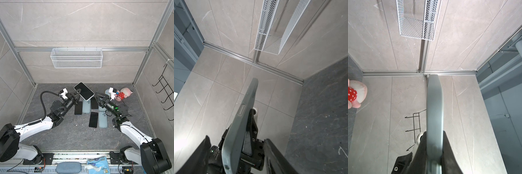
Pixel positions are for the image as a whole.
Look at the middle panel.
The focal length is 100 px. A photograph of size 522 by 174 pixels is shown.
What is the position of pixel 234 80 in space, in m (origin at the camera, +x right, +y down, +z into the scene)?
(-0.243, -0.053, 0.826)

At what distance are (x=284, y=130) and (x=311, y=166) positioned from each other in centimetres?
33.5

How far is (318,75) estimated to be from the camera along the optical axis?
0.698m

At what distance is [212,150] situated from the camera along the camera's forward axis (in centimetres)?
24.6

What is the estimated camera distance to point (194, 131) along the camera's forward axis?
665 millimetres

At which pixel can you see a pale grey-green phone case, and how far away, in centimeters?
(239, 120), 11.7 centimeters

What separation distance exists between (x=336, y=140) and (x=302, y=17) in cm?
47.0

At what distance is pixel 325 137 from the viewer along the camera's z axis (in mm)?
478

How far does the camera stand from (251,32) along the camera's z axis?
0.602 meters

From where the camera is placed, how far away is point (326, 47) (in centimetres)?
57.5

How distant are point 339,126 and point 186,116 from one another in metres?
0.916

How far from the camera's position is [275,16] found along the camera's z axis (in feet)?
1.612

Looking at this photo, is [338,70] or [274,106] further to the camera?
[274,106]

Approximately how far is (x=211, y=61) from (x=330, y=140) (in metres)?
0.912

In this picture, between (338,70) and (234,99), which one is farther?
(234,99)

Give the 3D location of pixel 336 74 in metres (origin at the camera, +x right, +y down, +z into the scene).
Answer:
(0.343, -0.056, 0.570)

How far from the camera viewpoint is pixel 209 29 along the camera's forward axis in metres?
0.676

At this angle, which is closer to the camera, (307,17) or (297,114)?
(307,17)
